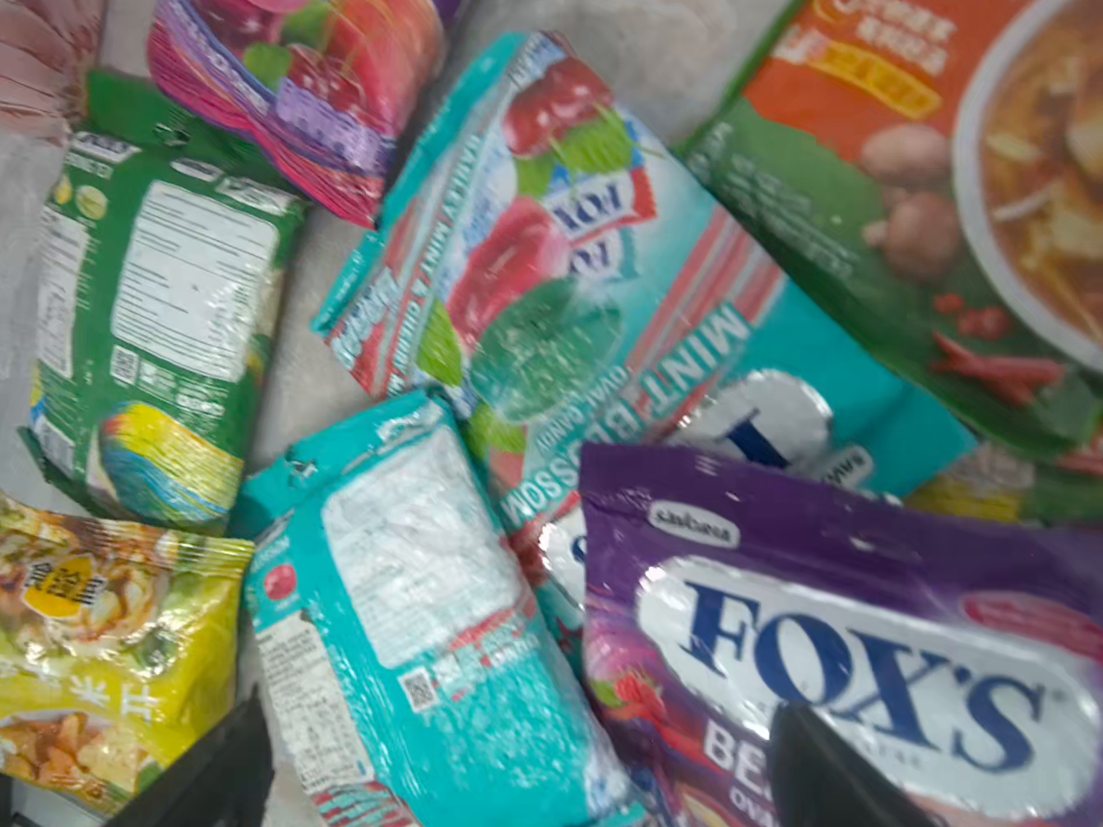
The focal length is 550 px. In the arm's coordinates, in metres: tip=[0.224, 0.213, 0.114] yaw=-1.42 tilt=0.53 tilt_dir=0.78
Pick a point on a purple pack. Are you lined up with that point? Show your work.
Purple pack: at (885, 650)
Where the gripper would land: (595, 594)
Gap right in the picture: about 0.070 m
Gap up in the picture: about 0.000 m
Picture right, in the arm's axes = (cos(yaw), sin(yaw)) = (cos(-1.42), sin(-1.42)) = (0.150, -0.989)
Picture up, in the arm's axes = (-sin(yaw), cos(yaw)) = (0.989, 0.150)
Move = gap right * picture right + gap up * picture up = 0.070 * (0.150, -0.989) + 0.000 * (0.989, 0.150) = (0.011, -0.069) m
Goal = tip + move = (0.224, 0.213) + (0.011, -0.069) = (0.235, 0.144) m
Distance to move = sqrt(0.011^2 + (-0.069)^2) = 0.070 m
Lined up (within 0.02 m)? 0.070 >= 0.02, so no
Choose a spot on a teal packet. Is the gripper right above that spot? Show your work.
Teal packet: at (424, 624)
Where the gripper would land: (595, 594)
Gap right in the picture: about -0.055 m
Gap up in the picture: about -0.014 m
Picture right, in the arm's axes = (cos(yaw), sin(yaw)) = (cos(-1.42), sin(-1.42)) = (0.150, -0.989)
Picture up, in the arm's axes = (-sin(yaw), cos(yaw)) = (0.989, 0.150)
Move = gap right * picture right + gap up * picture up = -0.055 * (0.150, -0.989) + (-0.014) * (0.989, 0.150) = (-0.022, 0.052) m
Goal = tip + move = (0.224, 0.213) + (-0.022, 0.052) = (0.202, 0.265) m
Distance to move = sqrt((-0.022)^2 + 0.052^2) = 0.056 m
Lined up (within 0.02 m)? 0.056 >= 0.02, so no
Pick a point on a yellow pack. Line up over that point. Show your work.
Yellow pack: at (89, 634)
Where the gripper would land: (595, 594)
Gap right in the picture: about -0.188 m
Gap up in the picture: about -0.029 m
Picture right, in the arm's axes = (cos(yaw), sin(yaw)) = (cos(-1.42), sin(-1.42)) = (0.150, -0.989)
Picture up, in the arm's axes = (-sin(yaw), cos(yaw)) = (0.989, 0.150)
Move = gap right * picture right + gap up * picture up = -0.188 * (0.150, -0.989) + (-0.029) * (0.989, 0.150) = (-0.057, 0.182) m
Goal = tip + move = (0.224, 0.213) + (-0.057, 0.182) = (0.167, 0.395) m
Distance to move = sqrt((-0.057)^2 + 0.182^2) = 0.191 m
Lined up already (within 0.02 m)? 0.191 >= 0.02, so no
